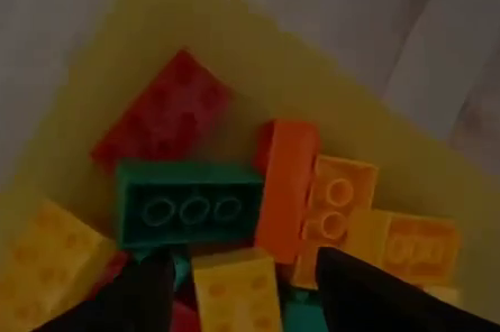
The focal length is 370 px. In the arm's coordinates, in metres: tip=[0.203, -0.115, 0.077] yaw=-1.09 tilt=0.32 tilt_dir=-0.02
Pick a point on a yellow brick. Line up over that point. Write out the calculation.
Yellow brick: pixel (241, 315)
Going straight down, the gripper lands at: (218, 234)
Error right in the image ≈ 0.006 m
Error up in the image ≈ -0.030 m
Image right, in the arm's axes = (cos(yaw), sin(yaw)) = (cos(-1.09), sin(-1.09)) = (0.462, -0.887)
Image up, in the arm's axes = (-sin(yaw), cos(yaw)) = (0.887, 0.462)
Move = error right * image right + error up * image up = 0.006 * (0.462, -0.887) + (-0.030) * (0.887, 0.462) = (-0.024, -0.019) m
New position = tip + move = (0.203, -0.115) + (-0.024, -0.019) = (0.179, -0.134) m
Length of the move = sqrt((-0.024)^2 + (-0.019)^2) = 0.031 m
Lined up already (within 0.02 m)? 0.031 >= 0.02, so no
